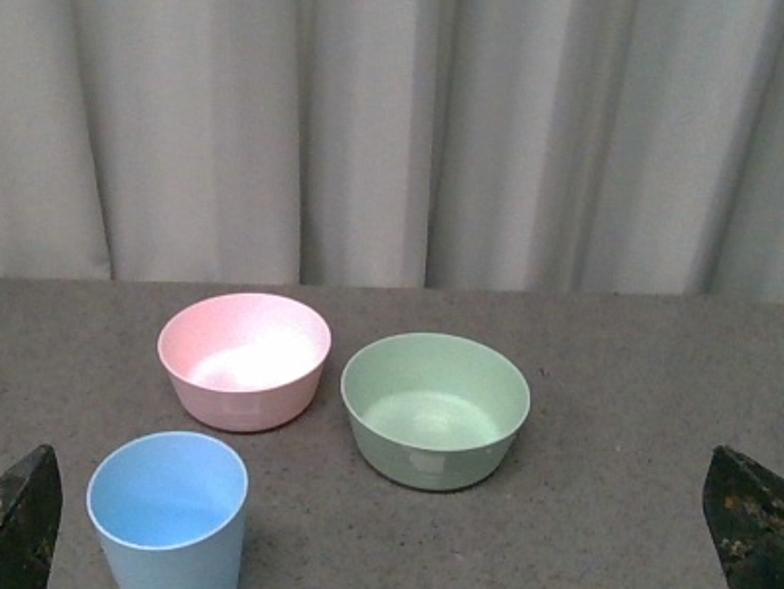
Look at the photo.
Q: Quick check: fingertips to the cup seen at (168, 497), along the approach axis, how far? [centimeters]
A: 22.9 cm.
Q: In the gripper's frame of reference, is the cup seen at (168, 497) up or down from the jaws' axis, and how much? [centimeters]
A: Down: 23.4 cm.
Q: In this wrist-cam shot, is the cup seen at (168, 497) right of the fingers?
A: No.
